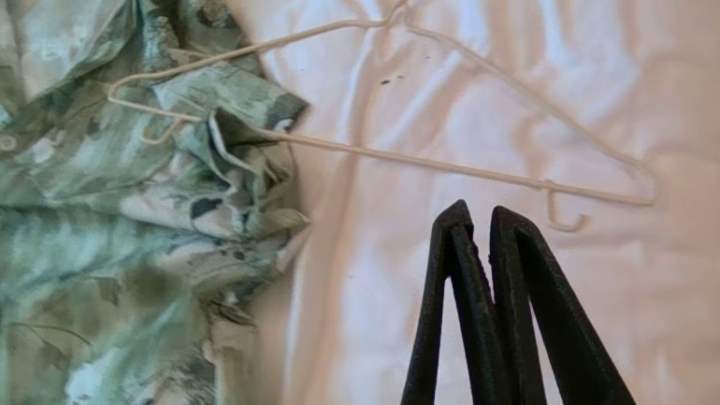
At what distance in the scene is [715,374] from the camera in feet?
1.04

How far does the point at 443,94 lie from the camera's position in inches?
16.32

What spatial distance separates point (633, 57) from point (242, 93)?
27.0 centimetres

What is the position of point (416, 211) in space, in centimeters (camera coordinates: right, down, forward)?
(3.7, 0.6, 38.7)

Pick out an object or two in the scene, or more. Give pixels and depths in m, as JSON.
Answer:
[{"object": "shirt", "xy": [27, 238], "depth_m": 0.484}]

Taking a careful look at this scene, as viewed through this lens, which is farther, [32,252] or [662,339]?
[32,252]

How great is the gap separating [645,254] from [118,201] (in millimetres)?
339

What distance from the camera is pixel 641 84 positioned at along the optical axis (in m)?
0.38

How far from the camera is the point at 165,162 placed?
0.46 metres

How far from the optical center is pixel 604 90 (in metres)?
0.38

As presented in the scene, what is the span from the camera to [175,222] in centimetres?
41.1

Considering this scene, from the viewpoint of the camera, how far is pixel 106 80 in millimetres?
511

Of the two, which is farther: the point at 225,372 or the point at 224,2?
the point at 224,2

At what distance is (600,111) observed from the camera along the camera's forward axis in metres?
0.38

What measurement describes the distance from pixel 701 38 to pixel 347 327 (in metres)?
0.30

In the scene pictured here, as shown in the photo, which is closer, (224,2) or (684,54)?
(684,54)

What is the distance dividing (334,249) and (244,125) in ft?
0.34

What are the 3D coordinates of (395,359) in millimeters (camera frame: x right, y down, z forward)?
(21, 94, 357)
